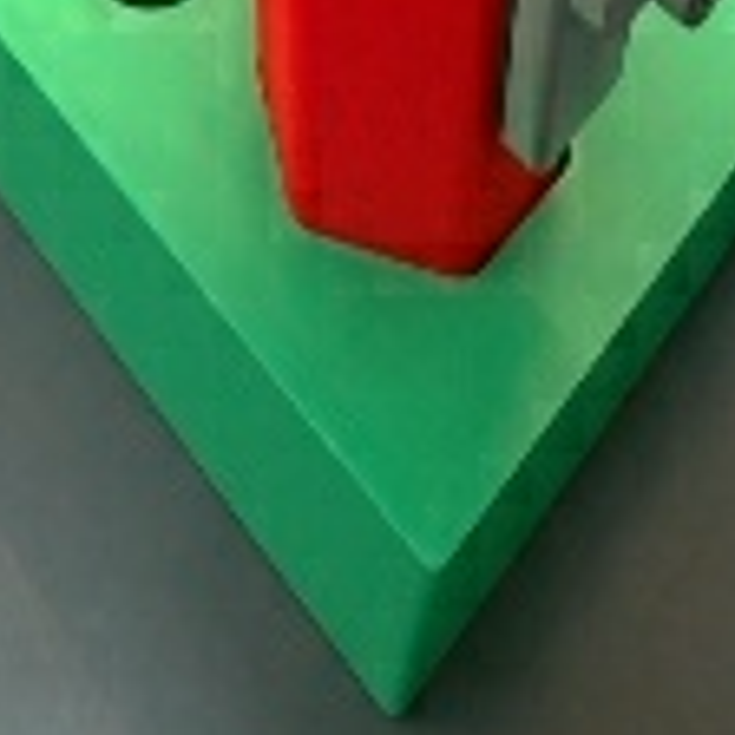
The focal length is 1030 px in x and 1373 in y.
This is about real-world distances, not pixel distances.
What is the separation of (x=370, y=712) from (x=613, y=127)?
85mm

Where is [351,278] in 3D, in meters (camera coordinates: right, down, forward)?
(-0.002, -0.010, 0.151)

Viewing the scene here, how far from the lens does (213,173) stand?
15.8 centimetres

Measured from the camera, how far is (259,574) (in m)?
0.19

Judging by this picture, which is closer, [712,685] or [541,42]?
[541,42]

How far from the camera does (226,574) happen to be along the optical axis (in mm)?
187

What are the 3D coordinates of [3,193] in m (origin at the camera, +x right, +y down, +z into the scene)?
(-0.071, -0.026, 0.198)

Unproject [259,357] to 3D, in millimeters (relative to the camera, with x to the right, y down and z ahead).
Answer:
(-15, -1, 146)

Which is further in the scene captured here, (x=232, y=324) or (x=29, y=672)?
(x=29, y=672)

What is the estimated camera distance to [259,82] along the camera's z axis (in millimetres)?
166

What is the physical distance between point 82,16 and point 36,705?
0.09 metres

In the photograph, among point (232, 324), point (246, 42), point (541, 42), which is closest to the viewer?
point (541, 42)

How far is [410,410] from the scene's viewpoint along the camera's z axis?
0.15m

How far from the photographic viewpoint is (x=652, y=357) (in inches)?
7.65

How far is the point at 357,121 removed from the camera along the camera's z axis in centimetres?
13.3

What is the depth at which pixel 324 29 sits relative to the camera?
4.90 inches

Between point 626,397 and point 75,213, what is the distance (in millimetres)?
102

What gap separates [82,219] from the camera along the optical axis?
0.17 metres

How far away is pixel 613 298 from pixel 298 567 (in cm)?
6.2

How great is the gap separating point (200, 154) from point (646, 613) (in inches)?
4.01

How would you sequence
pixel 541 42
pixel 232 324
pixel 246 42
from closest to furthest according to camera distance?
1. pixel 541 42
2. pixel 232 324
3. pixel 246 42

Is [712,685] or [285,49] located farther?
[712,685]
